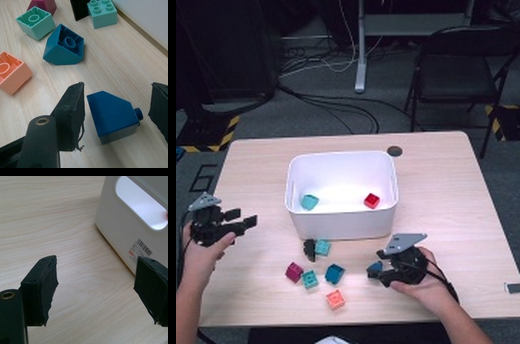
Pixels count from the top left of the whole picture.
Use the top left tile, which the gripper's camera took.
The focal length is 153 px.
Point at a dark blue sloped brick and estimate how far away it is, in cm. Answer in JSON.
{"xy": [112, 116], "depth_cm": 10.3}
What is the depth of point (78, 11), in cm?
20.2
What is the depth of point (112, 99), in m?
0.110
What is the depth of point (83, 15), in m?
0.209
